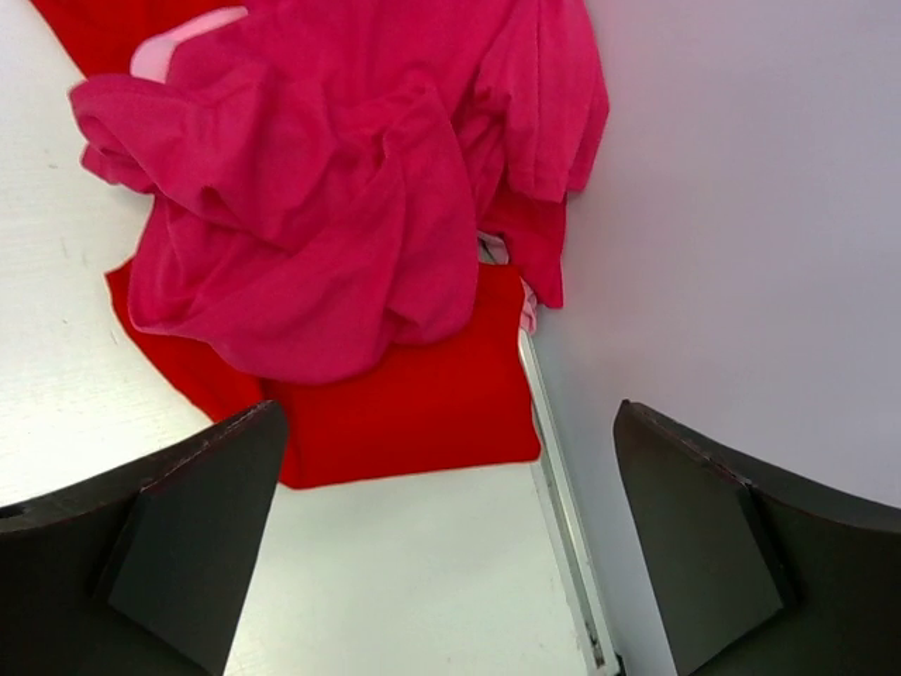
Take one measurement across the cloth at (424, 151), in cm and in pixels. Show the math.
Real span: about 31.0 cm
Opposite edges: (142, 238), (604, 97)
Span in pixels = sqrt((604 - 142)^2 + (238 - 97)^2) = 483 px
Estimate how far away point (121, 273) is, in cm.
33.5
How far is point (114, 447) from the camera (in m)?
0.336
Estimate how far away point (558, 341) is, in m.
0.469
